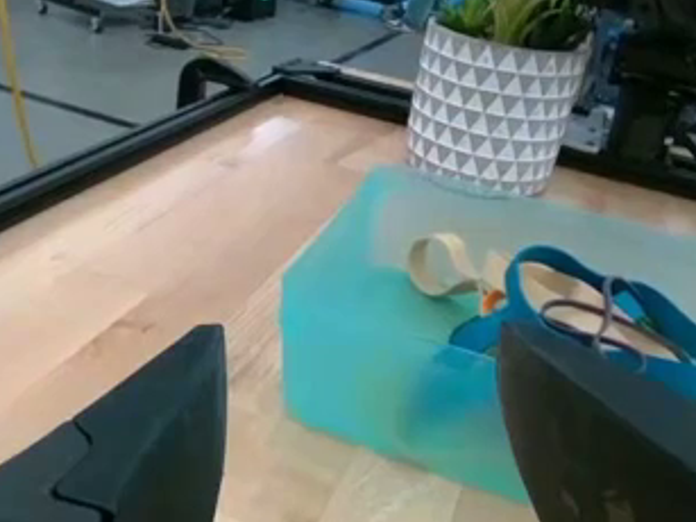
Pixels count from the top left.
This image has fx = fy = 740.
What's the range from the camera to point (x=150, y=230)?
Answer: approx. 46.8 cm
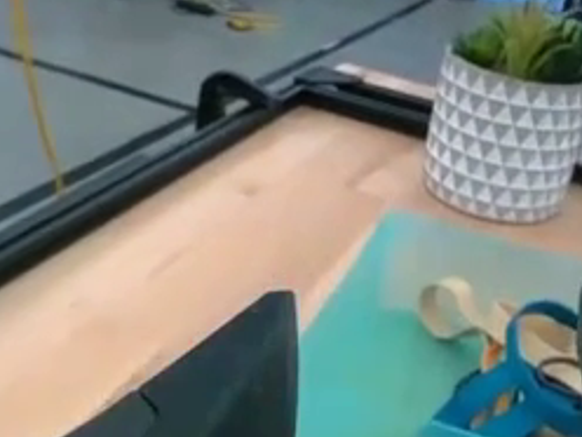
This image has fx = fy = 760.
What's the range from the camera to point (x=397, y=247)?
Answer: approx. 48.4 cm
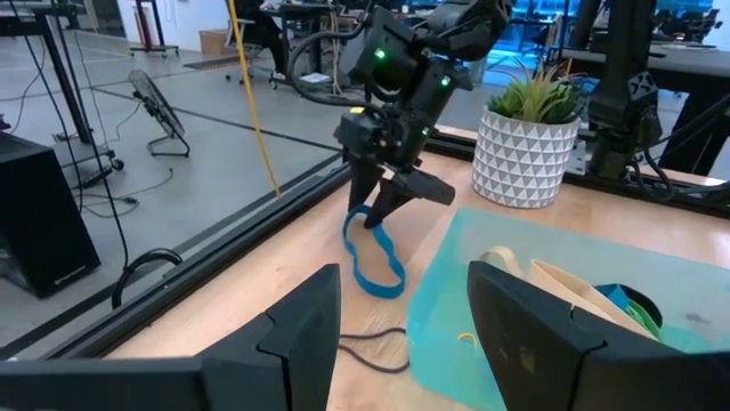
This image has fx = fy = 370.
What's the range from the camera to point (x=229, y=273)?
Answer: approx. 38.1 cm
